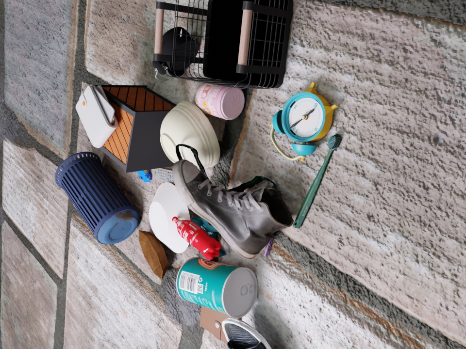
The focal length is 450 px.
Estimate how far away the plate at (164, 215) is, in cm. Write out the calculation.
Edges: (171, 183), (171, 250)
Physical span ≈ 16.1 cm
Span in pixels = 250 - 183 = 67 px
Depth = focal length · physical span / span in pixels = 450 · 16.1 / 67 = 108.1 cm
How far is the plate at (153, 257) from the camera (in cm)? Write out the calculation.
Edges: (141, 230), (161, 279)
Physical span ≈ 13.3 cm
Span in pixels = √((161 - 141)² + (279 - 230)²) = 53 px
Depth = focal length · physical span / span in pixels = 450 · 13.3 / 53 = 112.9 cm
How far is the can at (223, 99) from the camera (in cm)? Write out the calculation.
Edges: (195, 101), (244, 101)
Physical span ≈ 9.7 cm
Span in pixels = 244 - 195 = 49 px
Depth = focal length · physical span / span in pixels = 450 · 9.7 / 49 = 89.1 cm
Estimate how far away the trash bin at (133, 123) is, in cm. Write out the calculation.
Edges: (134, 85), (134, 171)
Physical span ≈ 20.1 cm
Span in pixels = 171 - 85 = 86 px
Depth = focal length · physical span / span in pixels = 450 · 20.1 / 86 = 105.2 cm
